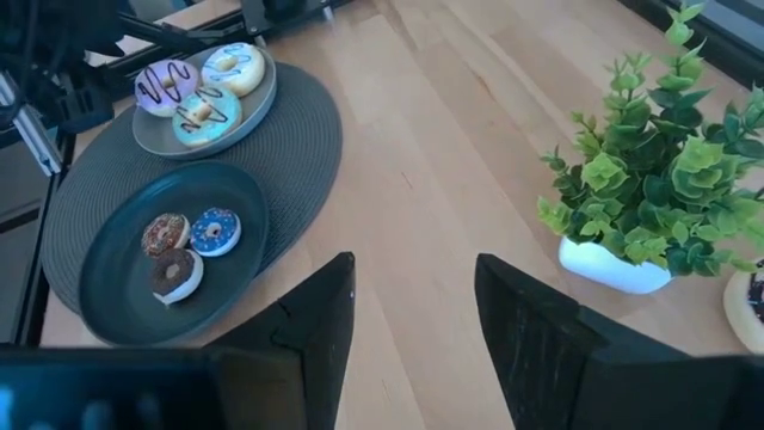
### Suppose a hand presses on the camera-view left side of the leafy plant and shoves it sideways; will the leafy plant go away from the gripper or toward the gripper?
away from the gripper

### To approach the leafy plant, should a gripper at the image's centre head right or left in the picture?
right

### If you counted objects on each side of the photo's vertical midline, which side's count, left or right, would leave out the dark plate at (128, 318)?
right

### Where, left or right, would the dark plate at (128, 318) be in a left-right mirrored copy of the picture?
right

